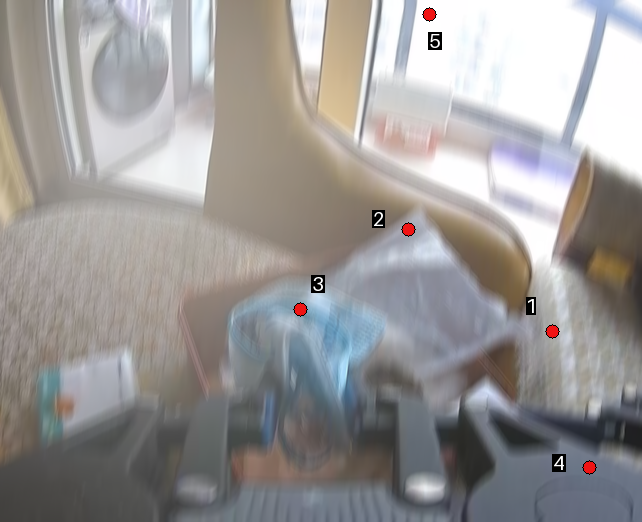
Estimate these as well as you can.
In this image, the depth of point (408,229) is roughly 27.4cm.
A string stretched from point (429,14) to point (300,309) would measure 233.0cm.
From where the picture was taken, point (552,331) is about 47.2cm away.
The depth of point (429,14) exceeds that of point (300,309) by 171.4cm.
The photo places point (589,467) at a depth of 5.4cm.
